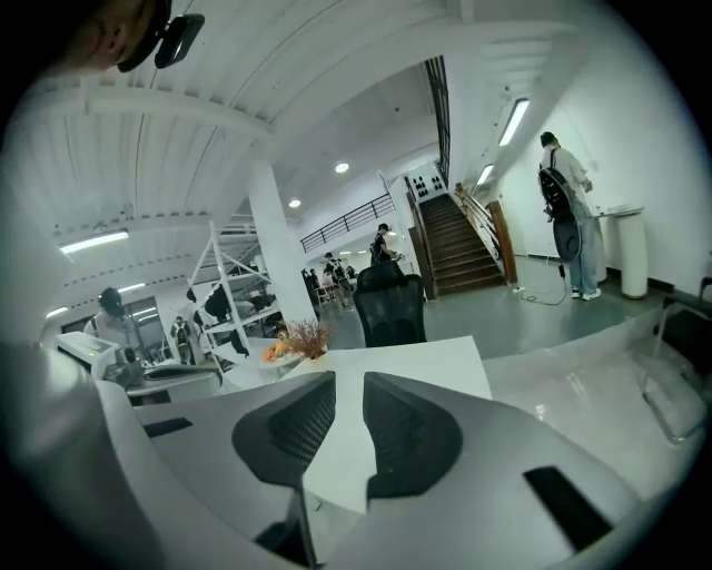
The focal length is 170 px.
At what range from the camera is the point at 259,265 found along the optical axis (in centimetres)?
168.0

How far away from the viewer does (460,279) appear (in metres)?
2.623

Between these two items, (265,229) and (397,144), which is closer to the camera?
(265,229)

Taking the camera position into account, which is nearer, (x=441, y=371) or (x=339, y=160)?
(x=441, y=371)

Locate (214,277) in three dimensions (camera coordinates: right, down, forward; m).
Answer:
(-2.314, -0.180, 2.346)

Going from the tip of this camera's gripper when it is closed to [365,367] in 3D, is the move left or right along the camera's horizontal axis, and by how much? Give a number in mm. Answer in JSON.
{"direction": "right", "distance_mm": 58}

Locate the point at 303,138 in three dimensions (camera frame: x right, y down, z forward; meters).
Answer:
(-1.353, -4.102, 3.601)

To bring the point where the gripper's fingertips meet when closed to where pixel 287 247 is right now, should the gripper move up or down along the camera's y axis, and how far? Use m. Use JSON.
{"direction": "up", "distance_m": 0.468}

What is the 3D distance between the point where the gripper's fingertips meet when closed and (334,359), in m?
0.740

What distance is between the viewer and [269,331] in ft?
11.966

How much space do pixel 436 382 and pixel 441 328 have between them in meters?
1.497

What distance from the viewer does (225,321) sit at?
1.414 metres

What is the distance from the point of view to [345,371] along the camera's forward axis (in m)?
0.653

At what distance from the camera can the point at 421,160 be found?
5284mm

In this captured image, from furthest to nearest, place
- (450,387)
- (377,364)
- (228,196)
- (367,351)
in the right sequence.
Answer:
1. (228,196)
2. (367,351)
3. (377,364)
4. (450,387)

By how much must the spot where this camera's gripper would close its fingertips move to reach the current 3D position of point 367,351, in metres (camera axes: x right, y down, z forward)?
(0.077, 0.241, 0.652)

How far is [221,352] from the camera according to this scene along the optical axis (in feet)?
6.540

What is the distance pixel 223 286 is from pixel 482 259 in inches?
144.59

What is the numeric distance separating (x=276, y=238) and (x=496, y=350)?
2176mm

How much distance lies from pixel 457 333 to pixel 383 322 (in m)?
0.939

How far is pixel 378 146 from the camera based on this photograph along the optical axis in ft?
15.381

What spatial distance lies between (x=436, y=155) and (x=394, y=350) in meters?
7.539

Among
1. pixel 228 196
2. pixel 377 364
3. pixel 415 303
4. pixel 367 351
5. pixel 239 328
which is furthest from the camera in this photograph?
pixel 228 196

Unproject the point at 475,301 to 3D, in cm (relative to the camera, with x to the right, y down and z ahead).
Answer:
(165.9, 17.1, 197.4)

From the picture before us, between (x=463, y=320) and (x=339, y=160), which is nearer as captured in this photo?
(x=463, y=320)

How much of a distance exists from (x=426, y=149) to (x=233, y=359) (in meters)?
8.059

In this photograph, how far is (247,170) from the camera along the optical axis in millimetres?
1464
